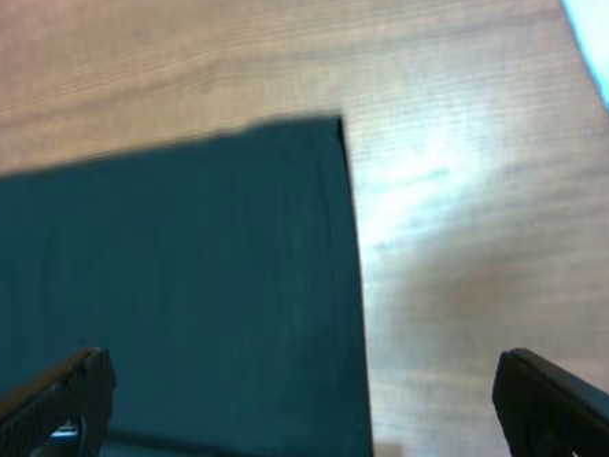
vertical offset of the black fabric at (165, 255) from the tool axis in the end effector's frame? Down by 10.0 cm
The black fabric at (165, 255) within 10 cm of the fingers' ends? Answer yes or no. No
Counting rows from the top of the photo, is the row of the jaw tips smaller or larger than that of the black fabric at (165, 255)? Larger
